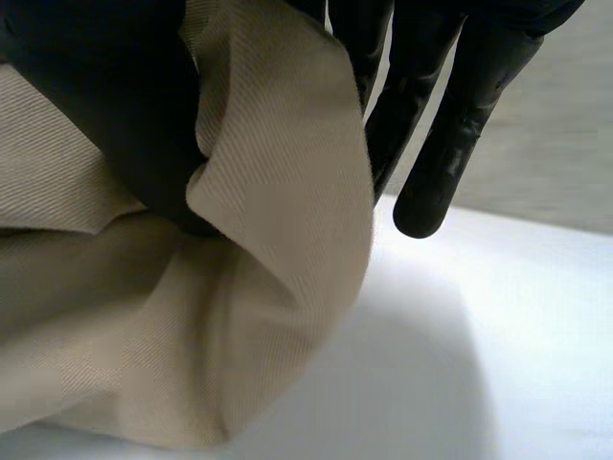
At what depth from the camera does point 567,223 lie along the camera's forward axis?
1.499 feet

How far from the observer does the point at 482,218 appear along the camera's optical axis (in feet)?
1.505

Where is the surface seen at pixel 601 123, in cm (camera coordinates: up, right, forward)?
(11.6, 33.5, 41.8)

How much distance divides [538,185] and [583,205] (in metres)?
0.056

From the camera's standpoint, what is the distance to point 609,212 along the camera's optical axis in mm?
441

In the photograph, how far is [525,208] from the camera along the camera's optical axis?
18.25 inches

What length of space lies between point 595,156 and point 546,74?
0.111 m

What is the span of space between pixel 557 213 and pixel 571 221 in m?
0.019

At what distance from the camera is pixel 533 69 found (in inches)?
16.56

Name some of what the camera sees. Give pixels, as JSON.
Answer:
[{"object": "tan cloth", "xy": [249, 307]}]

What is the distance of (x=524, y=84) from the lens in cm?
42.7

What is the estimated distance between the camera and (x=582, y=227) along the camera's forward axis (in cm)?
45.3

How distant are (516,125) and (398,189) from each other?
15.4cm

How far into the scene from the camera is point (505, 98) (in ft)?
1.433

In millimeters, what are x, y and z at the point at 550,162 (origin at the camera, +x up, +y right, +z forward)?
(76, 293, 443)
